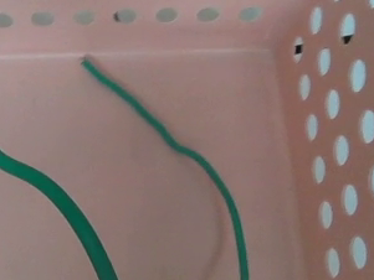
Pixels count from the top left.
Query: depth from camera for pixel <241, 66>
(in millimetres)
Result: Roughly 195 millimetres.
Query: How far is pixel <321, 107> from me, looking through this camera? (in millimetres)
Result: Looks like 168 millimetres.
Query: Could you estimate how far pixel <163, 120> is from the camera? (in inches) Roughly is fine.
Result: 7 inches from the camera.
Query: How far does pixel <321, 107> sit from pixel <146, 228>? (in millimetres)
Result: About 70 millimetres apart.
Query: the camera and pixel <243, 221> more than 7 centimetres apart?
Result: yes
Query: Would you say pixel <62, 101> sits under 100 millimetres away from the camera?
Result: no
